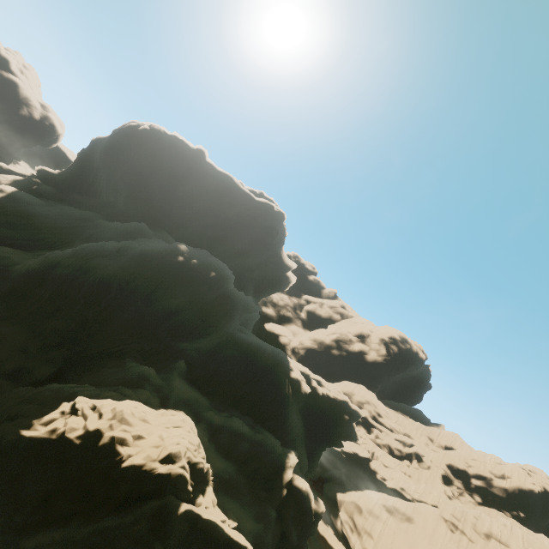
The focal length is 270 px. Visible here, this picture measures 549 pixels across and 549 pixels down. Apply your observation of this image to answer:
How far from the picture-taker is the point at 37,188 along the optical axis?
45375 mm

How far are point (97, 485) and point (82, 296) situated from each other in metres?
18.1

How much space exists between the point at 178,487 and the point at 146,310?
1853 cm

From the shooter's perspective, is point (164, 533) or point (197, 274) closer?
point (164, 533)

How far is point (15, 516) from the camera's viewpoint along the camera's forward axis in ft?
48.9

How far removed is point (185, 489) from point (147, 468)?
317 centimetres

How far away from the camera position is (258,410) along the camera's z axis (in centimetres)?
3503

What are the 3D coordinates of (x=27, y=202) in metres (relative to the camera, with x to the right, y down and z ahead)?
(-35.92, -10.52, 39.84)

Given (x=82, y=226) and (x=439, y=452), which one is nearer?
(x=82, y=226)

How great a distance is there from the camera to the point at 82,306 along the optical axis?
27.8m

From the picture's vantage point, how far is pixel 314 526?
1144 inches

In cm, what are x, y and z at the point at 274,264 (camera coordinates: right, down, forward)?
(10, -241, 6700)

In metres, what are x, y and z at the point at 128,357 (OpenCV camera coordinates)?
(-16.21, 9.17, 30.42)

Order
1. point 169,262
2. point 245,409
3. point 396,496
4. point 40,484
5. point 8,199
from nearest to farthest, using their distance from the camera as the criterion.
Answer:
point 40,484, point 169,262, point 245,409, point 8,199, point 396,496

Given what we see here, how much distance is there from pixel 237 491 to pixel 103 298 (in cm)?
2178

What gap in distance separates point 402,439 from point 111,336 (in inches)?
2378

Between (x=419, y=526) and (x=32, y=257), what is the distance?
63.0 meters

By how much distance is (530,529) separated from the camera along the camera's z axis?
45.7 metres

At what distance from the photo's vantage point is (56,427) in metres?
15.9

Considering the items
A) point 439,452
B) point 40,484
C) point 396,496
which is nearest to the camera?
point 40,484

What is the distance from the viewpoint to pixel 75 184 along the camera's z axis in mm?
50438

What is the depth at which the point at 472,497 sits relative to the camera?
4894 centimetres
